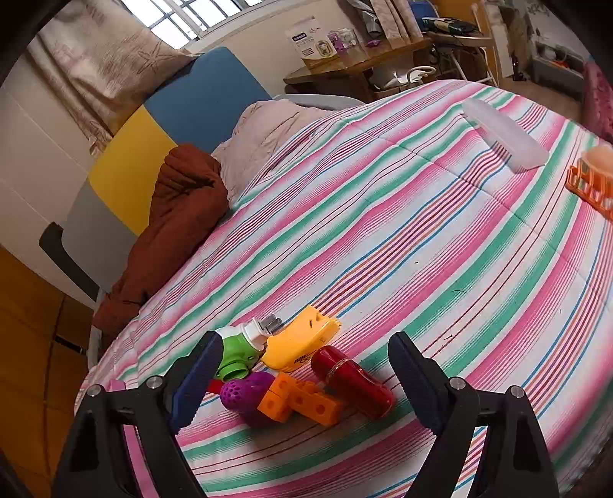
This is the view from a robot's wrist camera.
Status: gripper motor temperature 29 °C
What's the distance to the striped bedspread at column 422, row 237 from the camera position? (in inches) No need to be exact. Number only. 8
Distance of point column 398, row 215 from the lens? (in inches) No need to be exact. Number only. 9
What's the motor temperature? The gripper motor temperature is 29 °C.
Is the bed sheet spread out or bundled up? Spread out.
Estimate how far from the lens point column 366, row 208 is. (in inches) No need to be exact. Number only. 10
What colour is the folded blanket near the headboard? The folded blanket is reddish brown.
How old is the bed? Can't tell from a photo.
